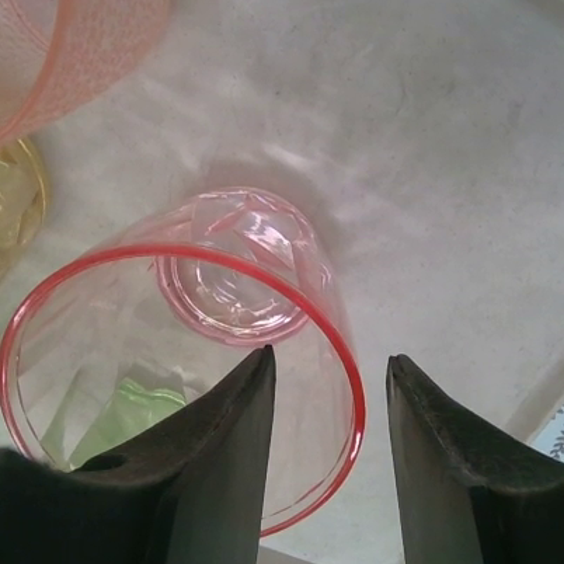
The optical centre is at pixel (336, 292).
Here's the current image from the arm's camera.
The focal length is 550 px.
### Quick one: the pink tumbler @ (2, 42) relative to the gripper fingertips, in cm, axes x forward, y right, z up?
(2.5, -10.5, 9.9)

